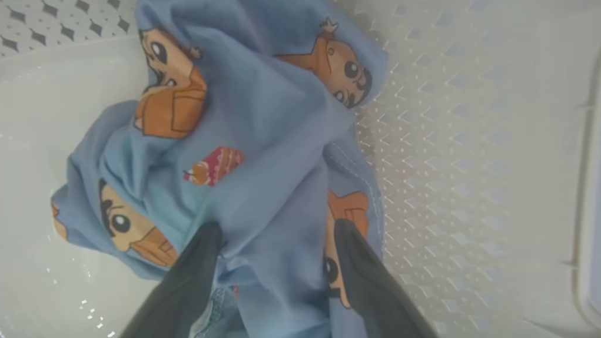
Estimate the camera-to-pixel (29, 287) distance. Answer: around 0.191 m
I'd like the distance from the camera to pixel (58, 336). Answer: around 0.188 m
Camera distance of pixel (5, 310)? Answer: around 0.170 m
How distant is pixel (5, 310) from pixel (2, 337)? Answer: around 0.020 m
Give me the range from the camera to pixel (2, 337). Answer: around 0.158 m
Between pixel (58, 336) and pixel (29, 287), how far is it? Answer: around 0.043 m
